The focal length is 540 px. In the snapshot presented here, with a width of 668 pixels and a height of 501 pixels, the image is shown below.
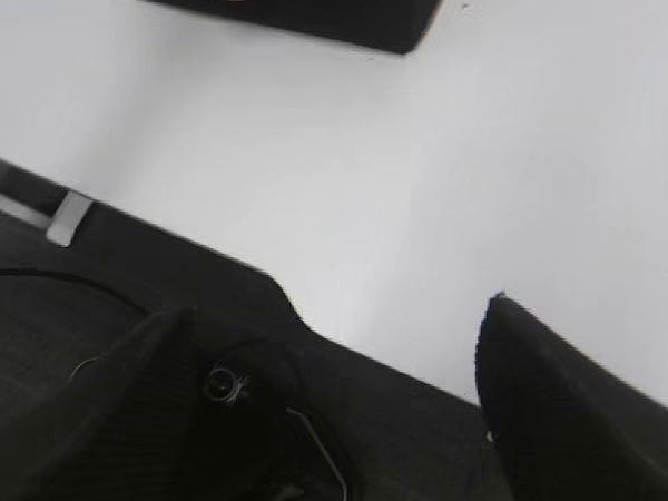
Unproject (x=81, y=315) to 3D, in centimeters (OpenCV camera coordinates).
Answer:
(-52.4, 13.5, 115.6)

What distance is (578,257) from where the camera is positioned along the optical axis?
338 millimetres

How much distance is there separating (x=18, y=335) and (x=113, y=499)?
49.59 inches

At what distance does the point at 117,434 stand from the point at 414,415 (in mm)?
993

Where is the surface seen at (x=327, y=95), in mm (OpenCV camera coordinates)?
(-4, -111, 386)

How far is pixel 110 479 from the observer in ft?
0.268

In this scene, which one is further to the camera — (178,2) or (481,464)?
(481,464)

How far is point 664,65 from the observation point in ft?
1.172

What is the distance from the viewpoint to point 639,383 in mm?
319

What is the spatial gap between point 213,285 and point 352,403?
0.366 m

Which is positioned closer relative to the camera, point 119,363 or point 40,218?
point 119,363

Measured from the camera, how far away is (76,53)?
0.424m

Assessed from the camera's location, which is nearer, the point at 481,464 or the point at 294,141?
the point at 294,141

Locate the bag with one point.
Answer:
[317, 8]

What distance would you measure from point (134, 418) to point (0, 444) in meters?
0.022

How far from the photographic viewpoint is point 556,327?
33.1cm

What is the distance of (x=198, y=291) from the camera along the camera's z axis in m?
1.127

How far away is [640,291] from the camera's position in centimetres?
33.0
